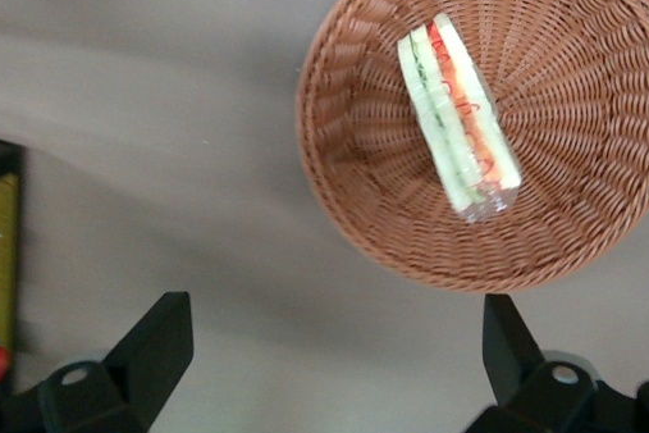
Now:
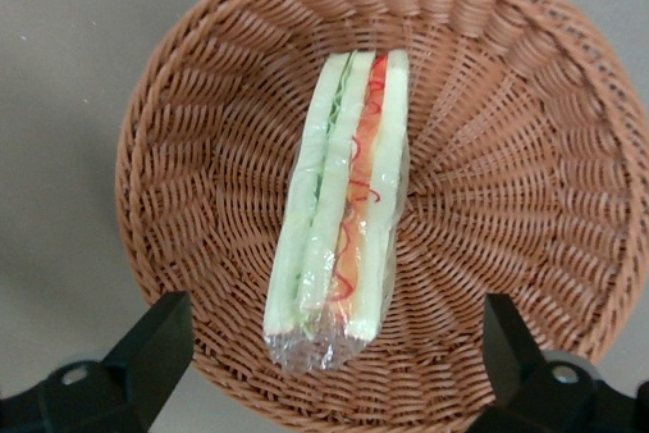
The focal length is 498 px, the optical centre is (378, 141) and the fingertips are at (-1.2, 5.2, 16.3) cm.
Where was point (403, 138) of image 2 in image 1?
[472, 65]
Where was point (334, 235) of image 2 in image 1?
[465, 140]
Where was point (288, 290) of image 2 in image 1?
[457, 182]
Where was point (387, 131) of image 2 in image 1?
[460, 66]
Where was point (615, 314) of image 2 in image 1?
out of view
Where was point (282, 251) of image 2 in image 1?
[439, 165]
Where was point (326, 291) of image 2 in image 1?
[479, 171]
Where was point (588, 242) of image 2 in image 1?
[637, 111]
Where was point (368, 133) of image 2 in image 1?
[450, 74]
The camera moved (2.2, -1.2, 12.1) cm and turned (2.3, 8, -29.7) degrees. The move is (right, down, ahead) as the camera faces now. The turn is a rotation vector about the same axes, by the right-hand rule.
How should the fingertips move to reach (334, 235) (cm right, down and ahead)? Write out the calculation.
Match in image 1: (465, 140)
Lens distortion: small
Corrected for the turn = (465, 140) rotated by (-2.3, -8, 29.7) degrees = (382, 184)
Shift in y = 184 - 235 = -51 px
Pixels from centre = 184 - 141 = 43 px
Depth = (focal length · move down - pixels from centre · move ahead) / shift = (498 · (-1.2) - 43 · 12.1) / (-51) = (-597.6 - 520.3) / (-51) = -1117.9 / (-51) = 21.9 cm
Right of the camera = (x - centre x) · depth / focal length = (334 - 378) · 21.9 / 498 = -1.9 cm
Down from the camera = (y - centre y) · depth / focal length = (235 - 141) · 21.9 / 498 = 4.1 cm
From the fingertips = (right, down, depth) - fingertips = (-1.9, 4.1, 21.9) - (-1.2, 5.2, 16.3) = (-0.7, -1.1, 5.6) cm
If I closed now, would that point be between the fingertips? no
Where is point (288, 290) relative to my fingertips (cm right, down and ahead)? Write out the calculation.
Match in image 1: (457, 182)
Lens distortion: small
Corrected for the turn = (457, 182) rotated by (-2.3, -8, 29.7) degrees = (355, 217)
Shift in y = 217 - 290 = -73 px
Pixels from centre = 217 - 141 = 76 px
Depth = (focal length · move down - pixels from centre · move ahead) / shift = (498 · (-1.2) - 76 · 12.1) / (-73) = (-597.6 - 919.6) / (-73) = -1517.2 / (-73) = 20.8 cm
Right of the camera = (x - centre x) · depth / focal length = (288 - 378) · 20.8 / 498 = -3.8 cm
Down from the camera = (y - centre y) · depth / focal length = (290 - 141) · 20.8 / 498 = 6.2 cm
From the fingertips = (right, down, depth) - fingertips = (-3.8, 6.2, 20.8) - (-1.2, 5.2, 16.3) = (-2.6, 1.0, 4.5) cm
If I closed now, would that point be between the fingertips? no
